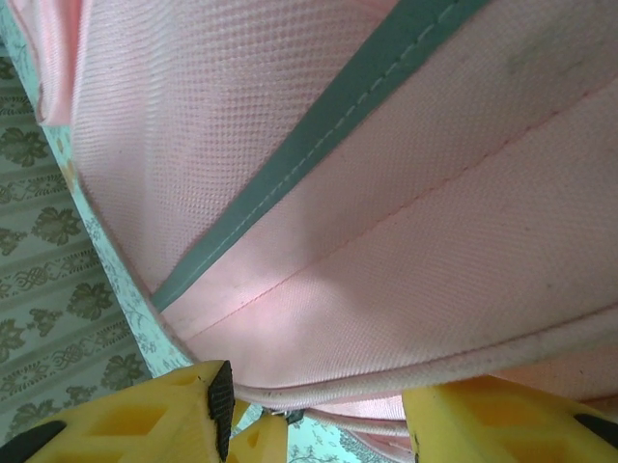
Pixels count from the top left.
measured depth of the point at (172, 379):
0.079m
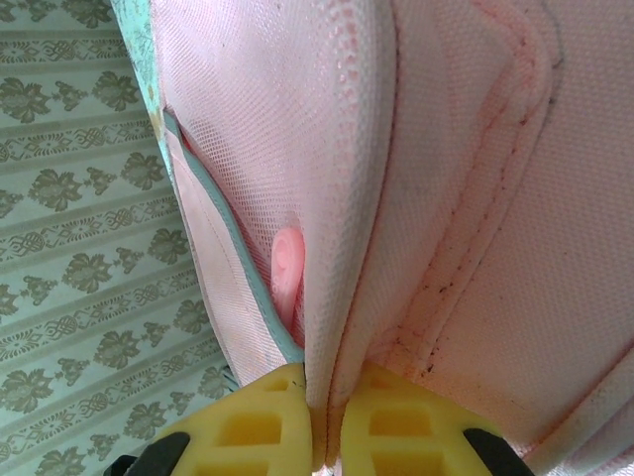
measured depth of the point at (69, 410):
0.610m
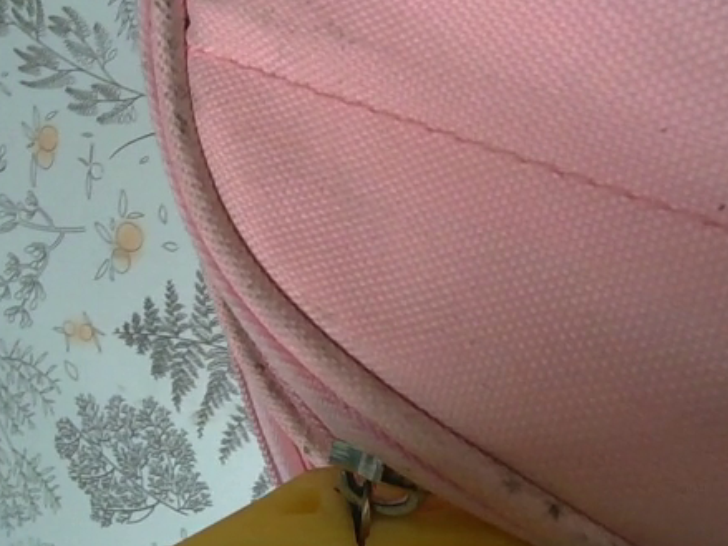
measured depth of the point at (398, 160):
0.076m
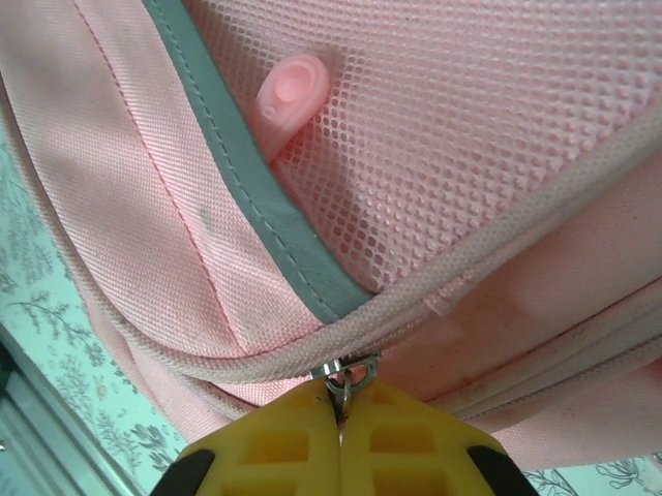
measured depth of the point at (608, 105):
0.067m
